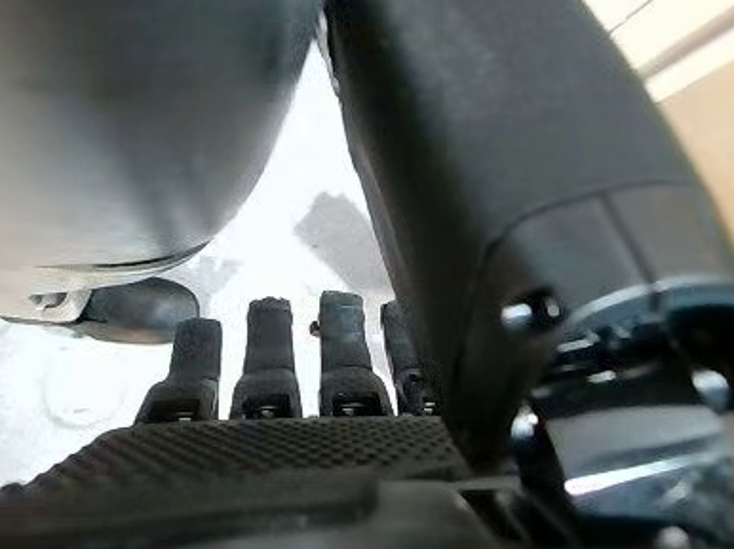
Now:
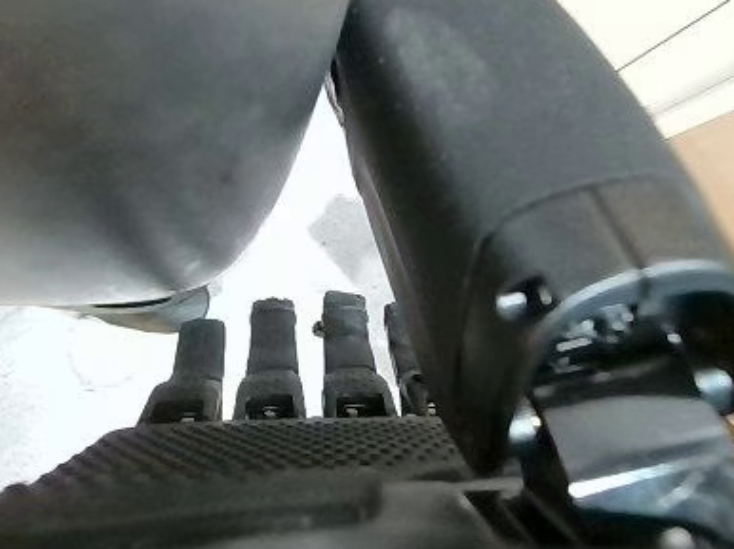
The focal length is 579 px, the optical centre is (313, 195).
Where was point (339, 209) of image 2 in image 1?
[325, 207]
